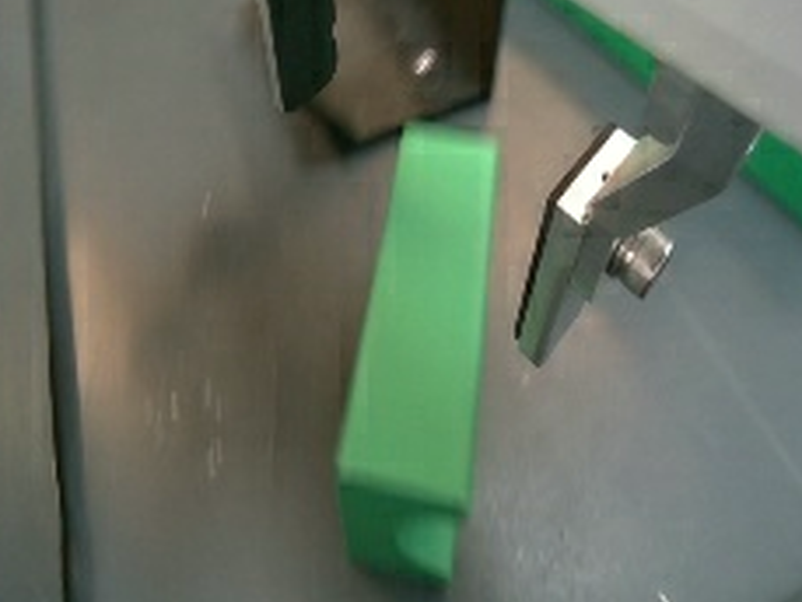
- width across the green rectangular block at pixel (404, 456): 3 cm
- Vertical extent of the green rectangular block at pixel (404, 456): 6 cm
